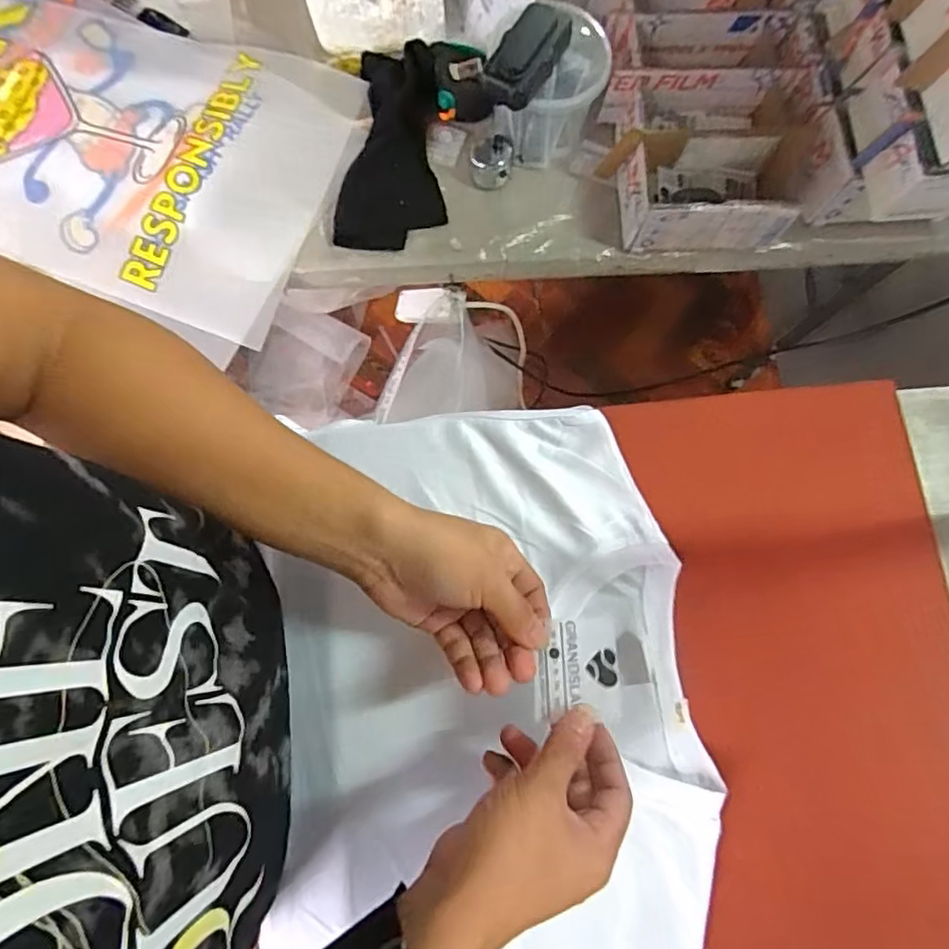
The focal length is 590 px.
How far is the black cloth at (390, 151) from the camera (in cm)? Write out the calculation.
Edges: (404, 45), (403, 249)
Real size ≈ 21.7 cm
Apparent size = √((404 − 403)² + (249 − 45)²) = 204 px
Depth = focal length × real size ÷ apparent size = 590 × 21.7 ÷ 204 = 62.8 cm
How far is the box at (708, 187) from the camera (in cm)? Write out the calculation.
Edges: (619, 212), (799, 208)
Real size ≈ 18.2 cm
Apparent size = √((799 − 619)² + (212 − 208)²) = 180 px
Depth = focal length × real size ÷ apparent size = 590 × 18.2 ÷ 180 = 59.7 cm
